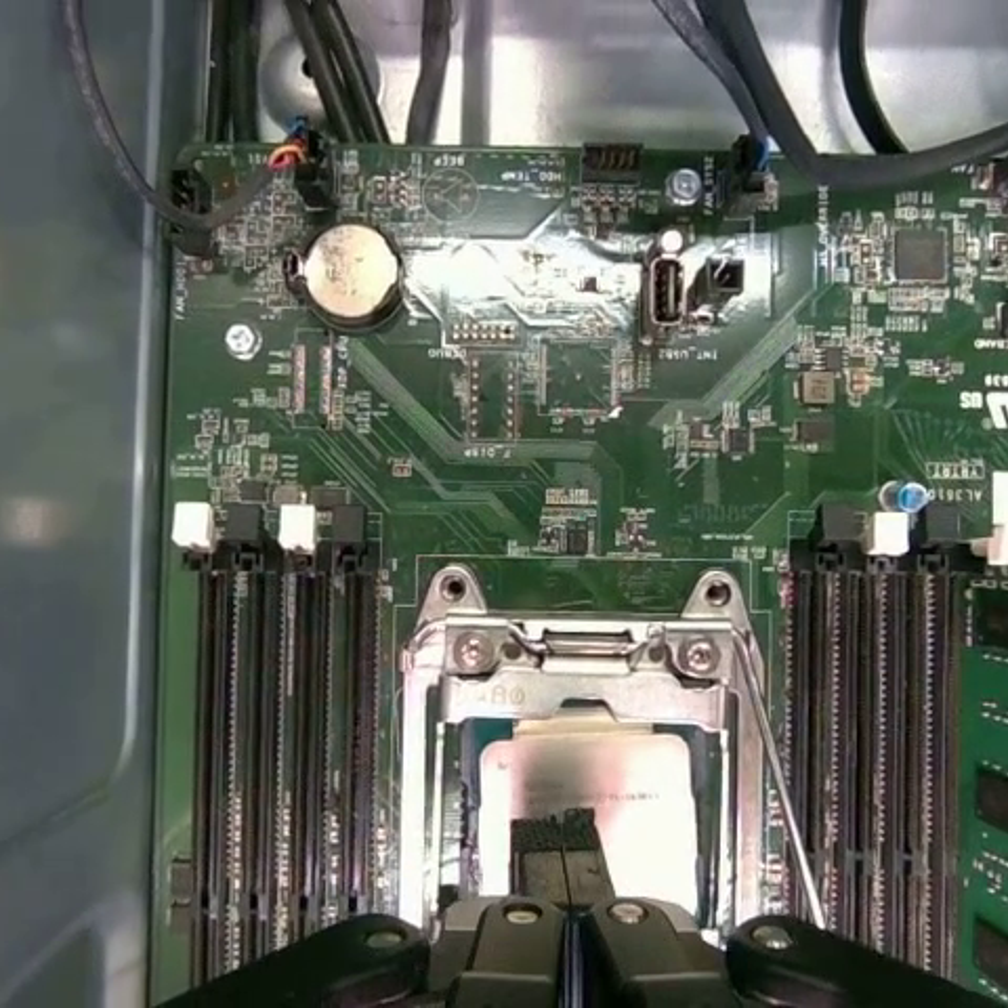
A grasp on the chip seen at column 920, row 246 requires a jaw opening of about 1.2 cm.
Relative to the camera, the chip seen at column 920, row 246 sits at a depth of 18.0 cm.
